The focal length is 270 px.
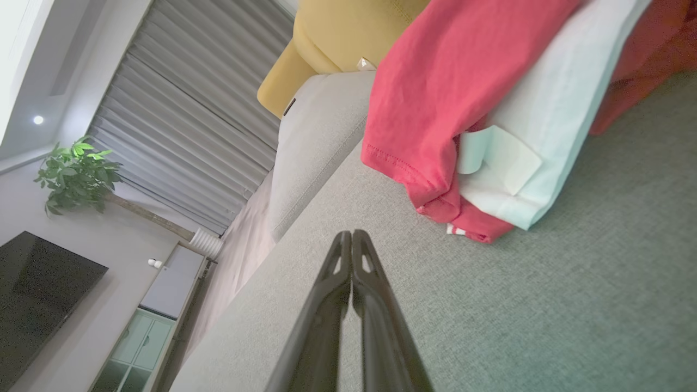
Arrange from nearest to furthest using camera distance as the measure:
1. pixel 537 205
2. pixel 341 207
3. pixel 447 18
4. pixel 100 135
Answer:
1. pixel 537 205
2. pixel 447 18
3. pixel 341 207
4. pixel 100 135

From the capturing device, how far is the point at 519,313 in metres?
0.129

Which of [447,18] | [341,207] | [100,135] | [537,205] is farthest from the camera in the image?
[100,135]

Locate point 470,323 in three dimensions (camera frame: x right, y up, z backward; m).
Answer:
(0.066, -0.057, -0.144)

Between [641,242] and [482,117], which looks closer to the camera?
[641,242]

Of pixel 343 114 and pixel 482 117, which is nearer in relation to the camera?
pixel 482 117

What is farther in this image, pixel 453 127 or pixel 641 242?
pixel 453 127

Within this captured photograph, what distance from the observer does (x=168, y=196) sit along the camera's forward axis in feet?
12.472

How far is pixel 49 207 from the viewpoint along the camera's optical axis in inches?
99.42

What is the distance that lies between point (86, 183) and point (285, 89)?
90.70 inches

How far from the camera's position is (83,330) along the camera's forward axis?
204.1 cm

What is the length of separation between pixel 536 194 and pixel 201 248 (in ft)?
11.610

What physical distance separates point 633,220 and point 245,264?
2.269m

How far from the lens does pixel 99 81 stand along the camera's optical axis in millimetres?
2976

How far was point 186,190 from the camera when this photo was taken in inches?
149.81

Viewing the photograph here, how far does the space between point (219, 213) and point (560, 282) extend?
442.8 cm

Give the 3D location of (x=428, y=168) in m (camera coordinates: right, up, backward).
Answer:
(0.055, 0.034, -0.185)

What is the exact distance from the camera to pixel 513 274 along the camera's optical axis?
0.459ft

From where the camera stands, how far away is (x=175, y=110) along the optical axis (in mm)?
3312

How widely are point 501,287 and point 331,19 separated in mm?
925

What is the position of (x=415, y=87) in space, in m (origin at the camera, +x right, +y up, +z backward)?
(0.047, 0.092, -0.188)

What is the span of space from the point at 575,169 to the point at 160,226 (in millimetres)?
4172

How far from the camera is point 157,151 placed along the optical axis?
11.455 feet
